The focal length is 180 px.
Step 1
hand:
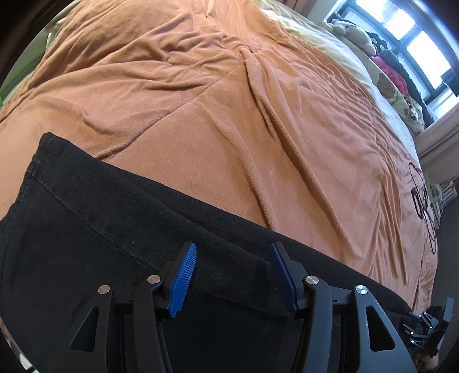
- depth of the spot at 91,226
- About 4.2 inches
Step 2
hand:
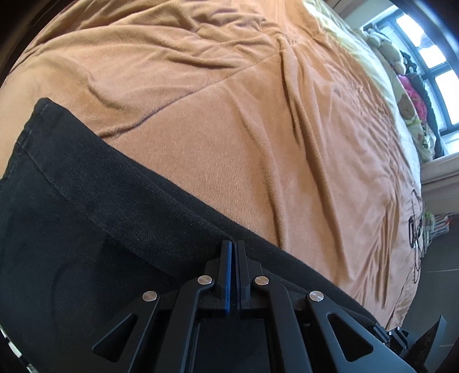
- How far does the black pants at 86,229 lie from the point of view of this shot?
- About 3.7 inches
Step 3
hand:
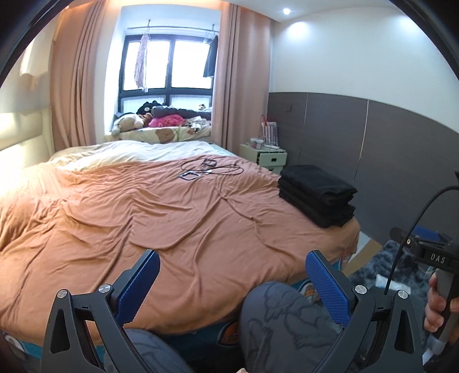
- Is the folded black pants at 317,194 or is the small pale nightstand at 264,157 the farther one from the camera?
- The small pale nightstand
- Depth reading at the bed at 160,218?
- About 21.9 inches
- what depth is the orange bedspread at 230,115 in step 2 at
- About 6.3 inches
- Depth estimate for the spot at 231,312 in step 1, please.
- About 4.8 inches
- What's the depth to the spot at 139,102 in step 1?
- About 6.8 inches
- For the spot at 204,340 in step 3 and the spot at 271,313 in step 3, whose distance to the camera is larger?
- The spot at 204,340 in step 3
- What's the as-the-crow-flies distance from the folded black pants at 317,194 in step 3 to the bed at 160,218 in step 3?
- About 21.6 inches
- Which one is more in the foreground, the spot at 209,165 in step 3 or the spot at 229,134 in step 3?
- The spot at 209,165 in step 3
